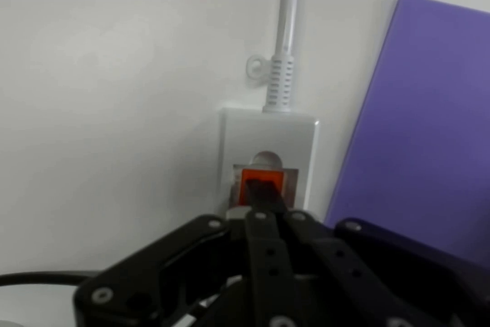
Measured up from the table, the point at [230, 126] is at four centimetres.
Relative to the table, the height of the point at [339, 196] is zero centimetres.
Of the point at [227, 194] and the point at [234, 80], the point at [227, 194] is higher.
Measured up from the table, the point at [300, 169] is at four centimetres.
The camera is twenty-one centimetres above the table.
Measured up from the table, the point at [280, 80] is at two centimetres.
